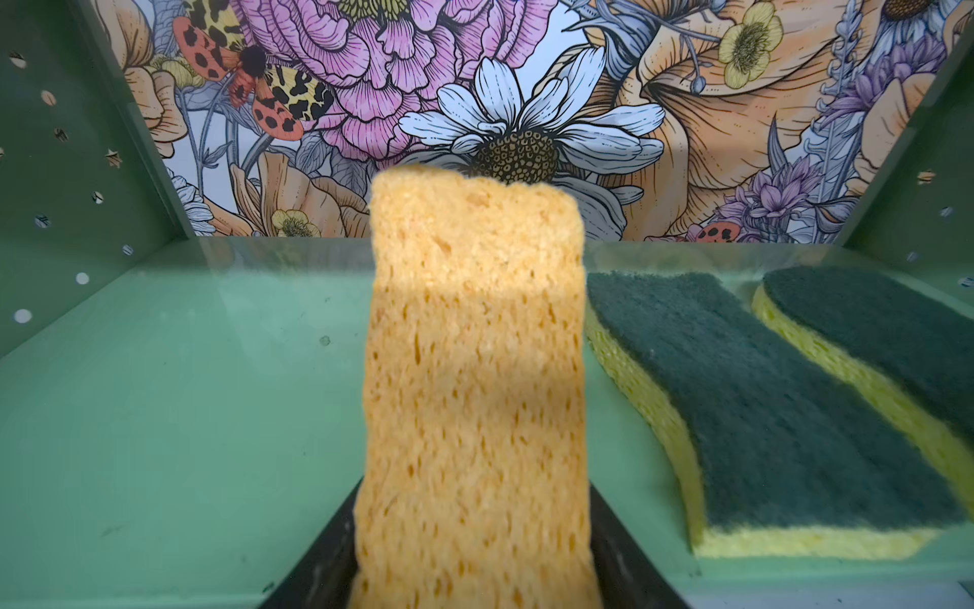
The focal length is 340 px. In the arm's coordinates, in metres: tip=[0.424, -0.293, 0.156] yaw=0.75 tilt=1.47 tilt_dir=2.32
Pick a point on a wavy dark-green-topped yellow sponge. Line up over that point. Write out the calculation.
Wavy dark-green-topped yellow sponge: at (803, 478)
Going straight down, the gripper lands at: (471, 491)
Gap right in the image ≈ 0.090 m
Gap up in the image ≈ 0.000 m
Image right, in the arm's axes = (cos(yaw), sin(yaw)) = (cos(0.75), sin(0.75)) = (0.732, 0.682)
Image up, in the arm's axes = (-sin(yaw), cos(yaw)) = (-0.682, 0.732)
Move = gap right × image right + gap up × image up = 0.090 × (0.732, 0.682) + 0.000 × (-0.682, 0.732) = (0.066, 0.061) m
New position = tip + move = (0.424, -0.293) + (0.066, 0.061) = (0.490, -0.232) m
Distance to move = √(0.066² + 0.061²) = 0.090 m
Lined up already (within 0.02 m)? 0.090 ≥ 0.02, so no
